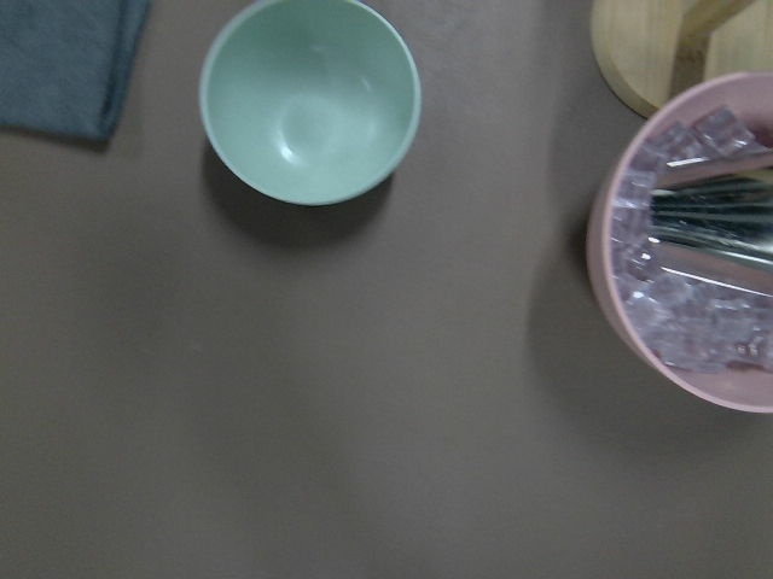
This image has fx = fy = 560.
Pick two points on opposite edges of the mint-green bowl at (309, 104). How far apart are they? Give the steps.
Actual size ≈ 13.6 cm
Opposite edges: (199, 103), (420, 103)
Apparent size = 420 - 199 = 221 px
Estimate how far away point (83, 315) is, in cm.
38.5
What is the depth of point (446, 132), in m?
0.402
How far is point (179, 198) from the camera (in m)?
0.391
